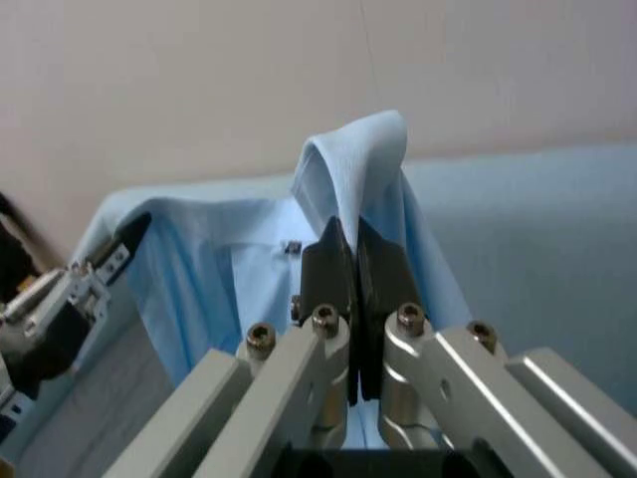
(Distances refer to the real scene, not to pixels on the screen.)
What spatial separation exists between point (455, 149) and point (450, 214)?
11.4 centimetres

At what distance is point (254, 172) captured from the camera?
0.927 m

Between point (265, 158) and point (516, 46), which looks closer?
point (516, 46)

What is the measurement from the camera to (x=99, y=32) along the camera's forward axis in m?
0.921

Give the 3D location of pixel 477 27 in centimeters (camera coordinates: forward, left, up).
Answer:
(52.3, -26.4, 26.2)

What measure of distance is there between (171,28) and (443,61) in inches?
25.72

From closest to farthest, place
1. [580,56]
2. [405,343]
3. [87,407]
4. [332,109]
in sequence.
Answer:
[405,343], [580,56], [332,109], [87,407]

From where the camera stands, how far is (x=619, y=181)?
0.475 meters

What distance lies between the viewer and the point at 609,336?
0.539 metres

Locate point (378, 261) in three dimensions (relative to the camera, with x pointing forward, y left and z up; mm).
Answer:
(112, -22, -5)

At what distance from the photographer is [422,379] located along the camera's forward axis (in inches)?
3.32

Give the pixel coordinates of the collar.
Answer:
(353, 169)

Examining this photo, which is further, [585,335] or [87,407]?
[87,407]

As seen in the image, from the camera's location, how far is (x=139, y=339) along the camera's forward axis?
1.194 metres

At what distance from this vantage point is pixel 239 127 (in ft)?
2.846

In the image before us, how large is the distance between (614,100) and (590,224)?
0.148m

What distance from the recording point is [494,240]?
1.839ft

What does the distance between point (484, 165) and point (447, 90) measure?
0.125m
